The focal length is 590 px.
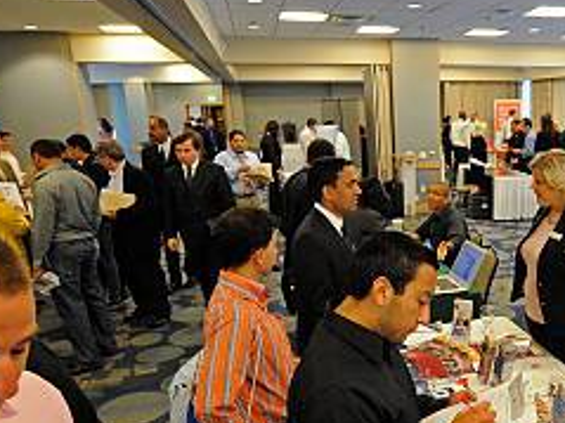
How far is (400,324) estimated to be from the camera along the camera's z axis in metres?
1.40

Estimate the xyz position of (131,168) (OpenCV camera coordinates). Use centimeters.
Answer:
(-117, -30, 552)

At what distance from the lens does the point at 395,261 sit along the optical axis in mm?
1403

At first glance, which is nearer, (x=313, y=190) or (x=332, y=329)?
(x=332, y=329)

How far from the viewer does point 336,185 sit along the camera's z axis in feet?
10.4

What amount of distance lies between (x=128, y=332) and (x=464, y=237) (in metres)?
3.19

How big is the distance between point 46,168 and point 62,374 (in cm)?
315

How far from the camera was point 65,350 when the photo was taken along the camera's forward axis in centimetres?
537

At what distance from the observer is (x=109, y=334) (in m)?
5.22

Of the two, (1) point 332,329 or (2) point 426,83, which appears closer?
(1) point 332,329

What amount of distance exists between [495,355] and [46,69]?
997cm

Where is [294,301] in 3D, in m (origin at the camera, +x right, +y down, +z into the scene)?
(0.09, 0.48, 3.12)

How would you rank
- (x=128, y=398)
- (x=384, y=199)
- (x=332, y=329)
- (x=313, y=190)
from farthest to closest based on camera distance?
(x=384, y=199), (x=128, y=398), (x=313, y=190), (x=332, y=329)

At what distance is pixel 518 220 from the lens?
9.99 metres

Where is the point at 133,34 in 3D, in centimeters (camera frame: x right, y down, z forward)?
(-212, -267, 1069)

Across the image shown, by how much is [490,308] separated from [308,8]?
4676 millimetres

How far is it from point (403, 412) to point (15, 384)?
2.72 ft

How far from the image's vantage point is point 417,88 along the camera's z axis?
38.1 ft

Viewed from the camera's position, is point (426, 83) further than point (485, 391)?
Yes

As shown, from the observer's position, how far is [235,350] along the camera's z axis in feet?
6.39

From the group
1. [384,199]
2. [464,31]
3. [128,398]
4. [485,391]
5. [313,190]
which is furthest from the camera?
[464,31]

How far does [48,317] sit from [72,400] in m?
4.56

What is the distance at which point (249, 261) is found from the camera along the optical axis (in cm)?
215
